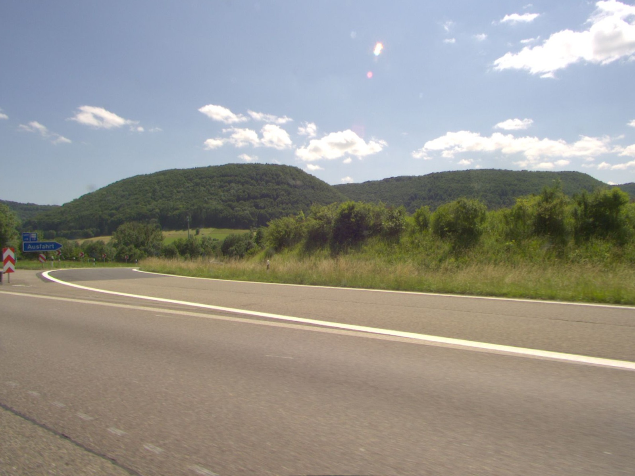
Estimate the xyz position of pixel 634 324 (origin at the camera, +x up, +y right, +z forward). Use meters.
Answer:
(-1.65, 6.27, 7.46)

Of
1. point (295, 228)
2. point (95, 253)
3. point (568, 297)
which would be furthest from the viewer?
point (95, 253)

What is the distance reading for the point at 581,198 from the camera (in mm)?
23653

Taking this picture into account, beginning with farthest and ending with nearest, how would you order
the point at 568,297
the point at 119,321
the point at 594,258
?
the point at 594,258 > the point at 568,297 > the point at 119,321

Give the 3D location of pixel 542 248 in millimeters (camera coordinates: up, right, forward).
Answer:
(-599, 13834, 23453)

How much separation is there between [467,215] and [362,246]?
8111 millimetres

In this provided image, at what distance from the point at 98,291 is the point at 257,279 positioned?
7023 mm

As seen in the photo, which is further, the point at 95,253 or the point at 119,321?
the point at 95,253

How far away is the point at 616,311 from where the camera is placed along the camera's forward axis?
8.94 meters

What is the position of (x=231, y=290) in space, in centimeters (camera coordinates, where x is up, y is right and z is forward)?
(-191, -323, 1476)

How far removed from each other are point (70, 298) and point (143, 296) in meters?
2.16

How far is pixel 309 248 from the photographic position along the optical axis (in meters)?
33.7

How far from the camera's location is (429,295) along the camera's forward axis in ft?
41.3

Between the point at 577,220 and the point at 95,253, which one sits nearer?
the point at 577,220

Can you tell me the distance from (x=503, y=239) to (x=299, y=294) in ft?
58.2

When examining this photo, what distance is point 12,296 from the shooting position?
13114 mm

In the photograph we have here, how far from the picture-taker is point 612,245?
21277 millimetres

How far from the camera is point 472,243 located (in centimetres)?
2580

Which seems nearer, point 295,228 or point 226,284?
point 226,284

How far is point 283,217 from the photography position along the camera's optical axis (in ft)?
127

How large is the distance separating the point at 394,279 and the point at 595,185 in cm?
1721

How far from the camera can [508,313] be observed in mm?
8919

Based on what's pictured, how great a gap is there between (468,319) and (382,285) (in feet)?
22.0
